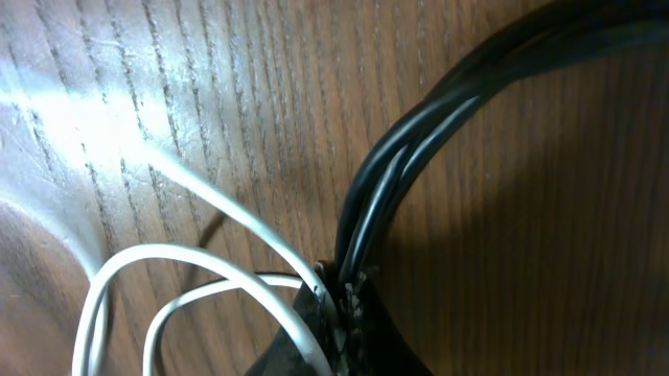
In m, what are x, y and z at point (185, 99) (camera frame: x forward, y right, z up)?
(0.081, -0.035, 0.021)

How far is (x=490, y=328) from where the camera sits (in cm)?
10.3

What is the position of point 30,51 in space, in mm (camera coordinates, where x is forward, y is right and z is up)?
(78, -70, 31)

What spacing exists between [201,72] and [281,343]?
6.2 centimetres

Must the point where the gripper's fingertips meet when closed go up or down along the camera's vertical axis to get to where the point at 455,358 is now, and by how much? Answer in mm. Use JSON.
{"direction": "down", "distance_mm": 20}

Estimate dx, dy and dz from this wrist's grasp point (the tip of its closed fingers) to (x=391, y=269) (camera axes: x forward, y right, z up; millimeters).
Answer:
(2, 17, 11)

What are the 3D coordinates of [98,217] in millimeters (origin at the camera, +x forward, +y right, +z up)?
(92, -63, -9)

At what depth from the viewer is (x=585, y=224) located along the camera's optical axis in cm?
9.2

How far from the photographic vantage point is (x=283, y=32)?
7.7cm

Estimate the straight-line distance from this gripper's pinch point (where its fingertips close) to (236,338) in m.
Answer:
0.033

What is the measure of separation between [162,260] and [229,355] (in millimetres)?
38

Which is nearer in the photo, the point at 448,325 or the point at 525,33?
the point at 525,33

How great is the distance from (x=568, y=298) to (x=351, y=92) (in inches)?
3.46

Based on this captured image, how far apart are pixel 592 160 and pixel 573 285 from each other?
3.8 cm

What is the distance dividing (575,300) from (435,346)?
1.71 inches

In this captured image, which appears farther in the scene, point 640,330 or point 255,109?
point 640,330

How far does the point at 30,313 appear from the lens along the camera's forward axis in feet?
0.335

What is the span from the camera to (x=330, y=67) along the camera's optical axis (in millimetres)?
79

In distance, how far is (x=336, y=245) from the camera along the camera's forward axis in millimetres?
91

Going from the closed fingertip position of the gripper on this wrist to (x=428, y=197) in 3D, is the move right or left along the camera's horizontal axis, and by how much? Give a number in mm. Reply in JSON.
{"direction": "right", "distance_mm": 26}

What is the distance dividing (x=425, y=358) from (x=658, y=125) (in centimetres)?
8.9

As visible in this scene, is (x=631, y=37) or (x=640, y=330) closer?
(x=631, y=37)

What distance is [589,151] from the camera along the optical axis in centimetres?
8.6

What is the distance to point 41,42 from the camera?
7.7cm

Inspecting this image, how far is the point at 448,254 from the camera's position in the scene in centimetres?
9.5
